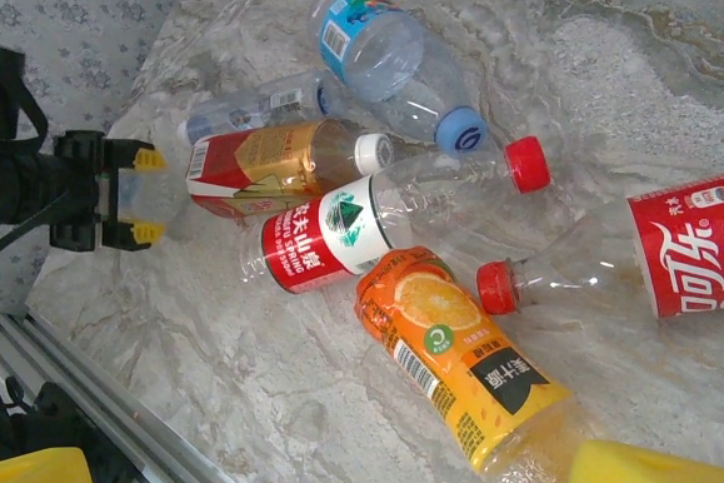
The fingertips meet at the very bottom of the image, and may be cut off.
Operator: Can you tell me how I should move the hand, sideways, vertically and forward or back, to get to the red cap @ (x=528, y=165)? Reply in plain English.
Robot: 118 millimetres right, 13 millimetres up and 215 millimetres forward in the hand's frame.
Operator: Horizontal alignment with the cola bottle @ (x=674, y=245) requires moving which way, left or right? Tell me briefly.
Robot: Right, I think.
Operator: Give me the side offset to the orange juice bottle @ (x=463, y=358), measured from the fingertips. Tell me briefly.
Robot: Probably 70 millimetres right.
Operator: Do you know how far the fingertips are from the amber tea bottle @ (x=273, y=165)? Tell me briefly.
Robot: Something like 311 millimetres.
Operator: How far in front of the end effector tip, along its axis, is the orange juice bottle @ (x=463, y=358)? Tell me briefly.
Robot: 140 millimetres along the approach axis.
Operator: From the fingertips, how far forward (along the gripper axis) is the cola bottle @ (x=674, y=245)? Tell me briefly.
Robot: Around 129 millimetres to go.
